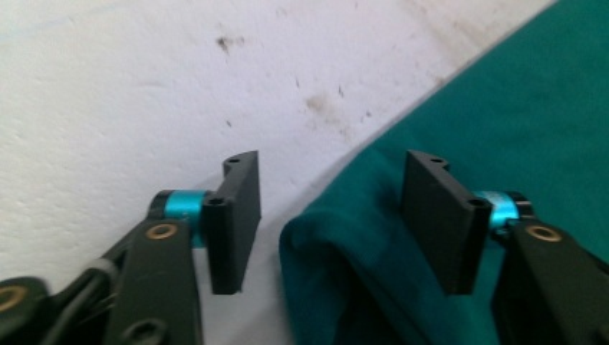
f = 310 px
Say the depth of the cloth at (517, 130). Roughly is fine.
15 cm or so.
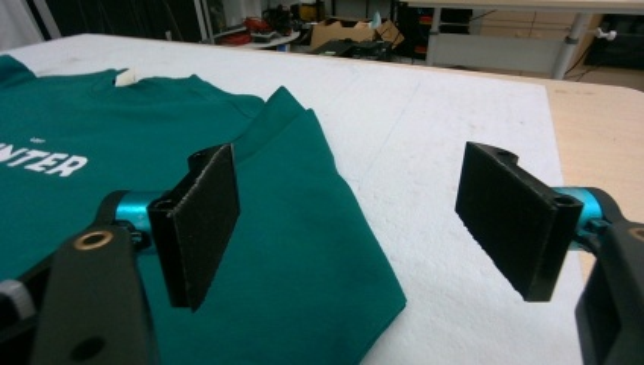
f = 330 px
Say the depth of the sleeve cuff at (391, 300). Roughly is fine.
14 cm or so.
